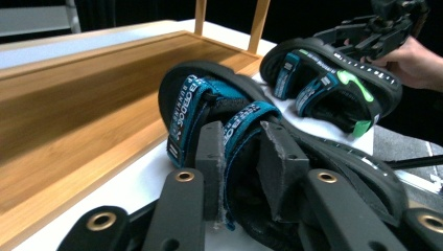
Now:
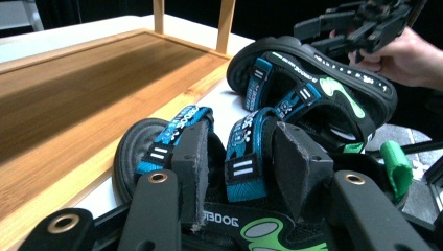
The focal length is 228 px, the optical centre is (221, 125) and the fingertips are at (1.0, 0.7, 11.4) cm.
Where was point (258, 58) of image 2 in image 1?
[288, 53]
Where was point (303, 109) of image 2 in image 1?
[323, 92]
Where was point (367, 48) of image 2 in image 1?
[371, 55]
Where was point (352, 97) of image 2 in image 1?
[364, 86]
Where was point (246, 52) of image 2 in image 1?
[277, 50]
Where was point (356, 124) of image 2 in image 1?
[366, 107]
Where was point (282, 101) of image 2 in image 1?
[307, 87]
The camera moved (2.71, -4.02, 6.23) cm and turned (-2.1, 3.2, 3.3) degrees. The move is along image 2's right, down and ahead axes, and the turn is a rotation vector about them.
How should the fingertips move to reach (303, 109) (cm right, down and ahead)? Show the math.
In image 1: (323, 92)
Lens distortion: small
Corrected for the turn = (323, 92) rotated by (2.1, -3.2, -3.3) degrees = (306, 79)
Disparity in y = 79 - 109 = -30 px
Pixels from centre = 79 - 125 = -46 px
Depth = (focal length * move down - pixels from centre * move ahead) / disparity = (228 * (-4.02) - (-46) * 6.23) / (-30) = (-916.56 - (-286.58)) / (-30) = -629.98 / (-30) = 21.0 cm
Right of the camera = (x - centre x) * depth / focal length = (303 - 221) * 21.0 / 228 = 7.6 cm
Down from the camera = (y - centre y) * depth / focal length = (109 - 125) * 21.0 / 228 = -1.5 cm
From the fingertips = (right, down, depth) - fingertips = (7.6, -1.5, 21.0) - (1.0, 0.7, 11.4) = (6.6, -2.2, 9.6) cm
Between the fingers? no
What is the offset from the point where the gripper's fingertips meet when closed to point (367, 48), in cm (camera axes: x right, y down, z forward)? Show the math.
In image 1: (371, 55)
Lens distortion: too large to triangulate
Estimated depth ~ 27.5 cm
Right of the camera ~ 17.8 cm
Down from the camera ~ -9.4 cm
From the fingertips = (right, down, depth) - fingertips = (17.8, -9.4, 27.5) - (1.0, 0.7, 11.4) = (16.8, -10.1, 16.1) cm
Between the fingers? no
